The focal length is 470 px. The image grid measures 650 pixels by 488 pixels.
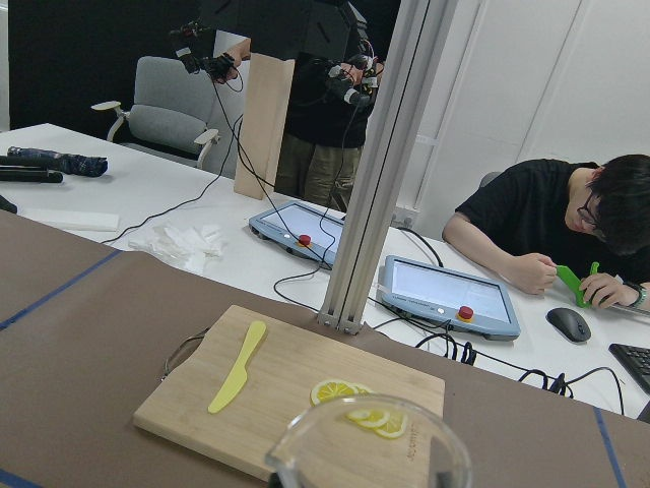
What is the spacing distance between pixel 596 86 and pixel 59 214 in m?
2.290

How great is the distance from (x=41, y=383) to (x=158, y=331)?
15.3 cm

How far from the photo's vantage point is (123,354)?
59.9 centimetres

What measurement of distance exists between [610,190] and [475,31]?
4.628 feet

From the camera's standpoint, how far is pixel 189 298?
0.728 meters

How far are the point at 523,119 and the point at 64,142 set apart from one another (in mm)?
2016

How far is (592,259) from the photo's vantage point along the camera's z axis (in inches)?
51.93

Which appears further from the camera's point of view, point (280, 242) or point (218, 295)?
point (280, 242)

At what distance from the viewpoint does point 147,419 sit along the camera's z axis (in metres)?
0.500

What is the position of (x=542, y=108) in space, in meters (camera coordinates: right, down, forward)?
(1.055, -0.653, 2.285)

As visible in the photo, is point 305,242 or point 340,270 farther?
point 305,242

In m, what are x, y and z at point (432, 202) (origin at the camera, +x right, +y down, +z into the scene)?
(0.591, -0.221, 2.619)

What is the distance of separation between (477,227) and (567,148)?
1.318m

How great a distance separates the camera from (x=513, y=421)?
2.091ft

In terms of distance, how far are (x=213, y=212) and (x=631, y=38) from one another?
2.047 metres

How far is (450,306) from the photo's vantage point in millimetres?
1022

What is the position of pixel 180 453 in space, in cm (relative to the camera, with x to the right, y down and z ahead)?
(-15.3, 22.2, 49.2)

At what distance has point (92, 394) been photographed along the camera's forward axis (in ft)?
1.755

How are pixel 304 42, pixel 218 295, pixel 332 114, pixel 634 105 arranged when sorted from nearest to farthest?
pixel 218 295
pixel 304 42
pixel 332 114
pixel 634 105

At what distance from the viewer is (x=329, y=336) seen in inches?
27.63

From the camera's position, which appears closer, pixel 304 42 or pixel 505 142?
pixel 304 42

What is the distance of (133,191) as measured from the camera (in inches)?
49.50

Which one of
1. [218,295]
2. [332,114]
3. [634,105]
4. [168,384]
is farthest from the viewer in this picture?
[634,105]
